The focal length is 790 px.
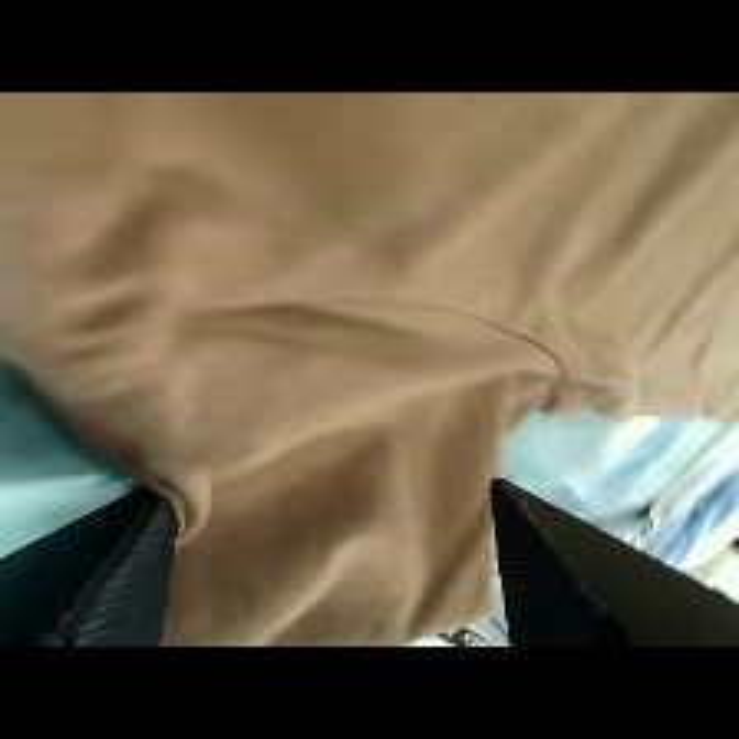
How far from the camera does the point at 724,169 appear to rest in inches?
10.64

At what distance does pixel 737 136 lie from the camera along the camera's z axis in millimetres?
257

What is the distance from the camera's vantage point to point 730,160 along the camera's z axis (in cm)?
26.8

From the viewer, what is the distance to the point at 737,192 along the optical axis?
0.292m
